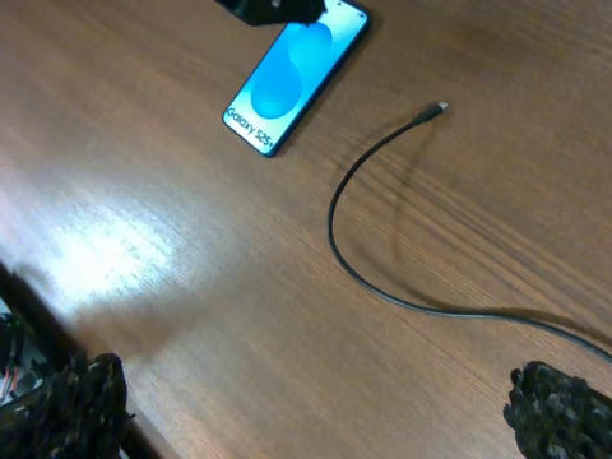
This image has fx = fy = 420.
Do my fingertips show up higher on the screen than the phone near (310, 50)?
no
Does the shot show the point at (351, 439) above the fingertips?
no
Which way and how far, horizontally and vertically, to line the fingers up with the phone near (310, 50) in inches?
left by 0.6 and up by 2.4
